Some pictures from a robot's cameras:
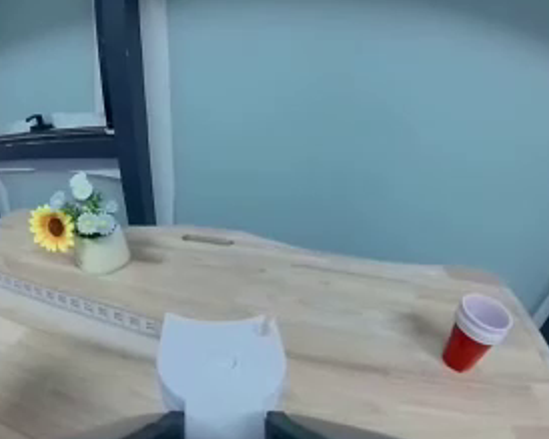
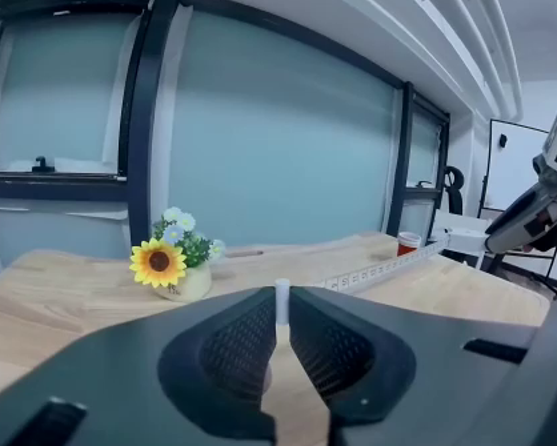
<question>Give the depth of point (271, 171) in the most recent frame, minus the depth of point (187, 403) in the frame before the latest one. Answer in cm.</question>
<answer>87.5</answer>
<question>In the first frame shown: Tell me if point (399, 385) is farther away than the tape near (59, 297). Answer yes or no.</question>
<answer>no</answer>
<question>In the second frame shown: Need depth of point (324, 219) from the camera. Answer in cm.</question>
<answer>122.2</answer>
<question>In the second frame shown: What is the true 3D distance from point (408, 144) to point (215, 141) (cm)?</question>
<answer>138.2</answer>
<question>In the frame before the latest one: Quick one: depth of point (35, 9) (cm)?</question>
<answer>78.5</answer>
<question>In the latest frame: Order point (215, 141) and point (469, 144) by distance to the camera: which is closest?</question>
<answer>point (215, 141)</answer>
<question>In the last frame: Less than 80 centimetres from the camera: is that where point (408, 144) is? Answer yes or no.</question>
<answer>no</answer>
